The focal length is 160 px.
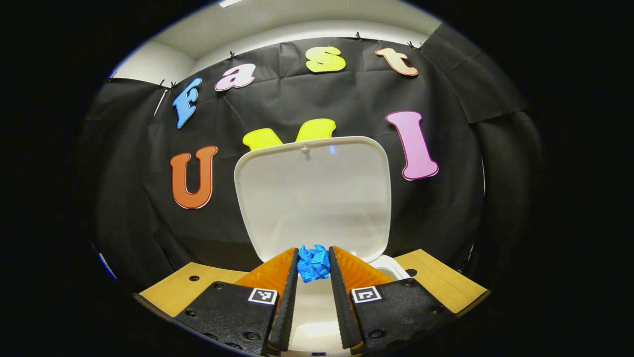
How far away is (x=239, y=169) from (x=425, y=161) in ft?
1.955

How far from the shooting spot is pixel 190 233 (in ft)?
1.587

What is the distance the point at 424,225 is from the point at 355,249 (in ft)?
1.680

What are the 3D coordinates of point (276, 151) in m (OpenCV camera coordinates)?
(-0.042, -0.039, 0.164)

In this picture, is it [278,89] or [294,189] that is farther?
[278,89]

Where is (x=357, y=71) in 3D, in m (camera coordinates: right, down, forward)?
(0.186, -0.569, 0.525)

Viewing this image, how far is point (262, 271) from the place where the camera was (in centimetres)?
9.3

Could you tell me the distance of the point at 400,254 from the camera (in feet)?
1.759

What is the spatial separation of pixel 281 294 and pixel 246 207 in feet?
0.433

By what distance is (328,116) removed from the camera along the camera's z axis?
0.533 metres

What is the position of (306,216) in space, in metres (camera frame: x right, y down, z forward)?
(-0.010, 0.043, 0.176)

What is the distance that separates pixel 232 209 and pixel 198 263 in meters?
0.395

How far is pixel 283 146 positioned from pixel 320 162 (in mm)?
45

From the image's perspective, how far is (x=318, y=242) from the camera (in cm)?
18.2

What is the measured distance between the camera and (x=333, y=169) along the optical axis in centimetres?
16.6

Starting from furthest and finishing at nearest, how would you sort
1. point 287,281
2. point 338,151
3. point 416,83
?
point 416,83, point 338,151, point 287,281

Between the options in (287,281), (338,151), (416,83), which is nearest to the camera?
(287,281)

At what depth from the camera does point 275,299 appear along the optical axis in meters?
0.057

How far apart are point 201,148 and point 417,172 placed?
0.848 m

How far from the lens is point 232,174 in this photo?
518mm

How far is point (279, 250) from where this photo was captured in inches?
7.31
